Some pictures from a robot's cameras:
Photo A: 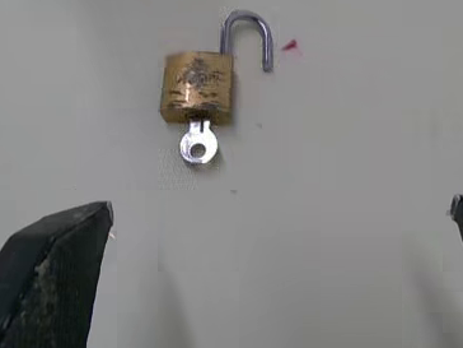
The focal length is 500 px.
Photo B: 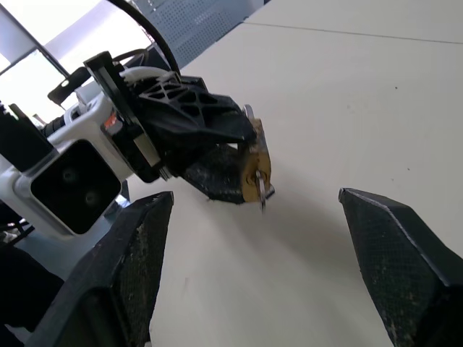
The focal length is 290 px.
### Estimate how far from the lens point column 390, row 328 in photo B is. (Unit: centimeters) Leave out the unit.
7.2

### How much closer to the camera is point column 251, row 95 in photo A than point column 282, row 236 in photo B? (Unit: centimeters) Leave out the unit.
5.1

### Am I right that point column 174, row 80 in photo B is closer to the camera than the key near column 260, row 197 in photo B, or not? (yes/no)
No

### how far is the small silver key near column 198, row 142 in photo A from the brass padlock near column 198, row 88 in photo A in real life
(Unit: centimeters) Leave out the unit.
1.7

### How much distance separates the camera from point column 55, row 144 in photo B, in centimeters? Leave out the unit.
15.5

